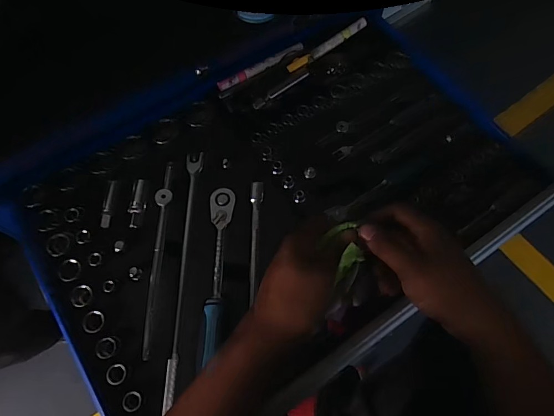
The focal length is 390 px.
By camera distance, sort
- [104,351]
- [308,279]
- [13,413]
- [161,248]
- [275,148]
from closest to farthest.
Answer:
[308,279], [104,351], [161,248], [275,148], [13,413]

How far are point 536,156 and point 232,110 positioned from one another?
40.1cm

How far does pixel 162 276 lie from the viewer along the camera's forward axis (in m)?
0.467

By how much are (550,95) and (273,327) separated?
1.414 feet

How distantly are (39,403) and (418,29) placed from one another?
149.5 centimetres

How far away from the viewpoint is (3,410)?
1.220 metres

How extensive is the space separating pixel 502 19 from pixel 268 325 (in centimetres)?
47.5

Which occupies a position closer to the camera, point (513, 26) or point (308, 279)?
point (308, 279)

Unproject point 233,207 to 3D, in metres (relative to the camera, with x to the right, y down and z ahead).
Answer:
(-0.055, -0.001, 0.499)

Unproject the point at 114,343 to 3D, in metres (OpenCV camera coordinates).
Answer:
(-0.178, 0.148, 0.430)

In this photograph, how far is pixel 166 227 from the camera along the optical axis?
489 mm

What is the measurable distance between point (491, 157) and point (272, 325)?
37.6 cm

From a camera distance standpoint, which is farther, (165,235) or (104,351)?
(165,235)

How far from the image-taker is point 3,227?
473mm

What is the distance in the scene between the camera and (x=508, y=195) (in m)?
0.500

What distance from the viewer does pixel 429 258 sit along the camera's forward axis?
342mm

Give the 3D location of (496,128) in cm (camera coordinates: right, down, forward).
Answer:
(29.5, -10.7, 52.5)

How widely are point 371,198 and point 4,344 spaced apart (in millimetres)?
736

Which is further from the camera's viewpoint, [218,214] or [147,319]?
[218,214]

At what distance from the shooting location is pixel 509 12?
0.487 metres

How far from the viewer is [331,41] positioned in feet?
1.900

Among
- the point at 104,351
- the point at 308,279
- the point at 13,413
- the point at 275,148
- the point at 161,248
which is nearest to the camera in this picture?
the point at 308,279

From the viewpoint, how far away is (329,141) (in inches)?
21.19
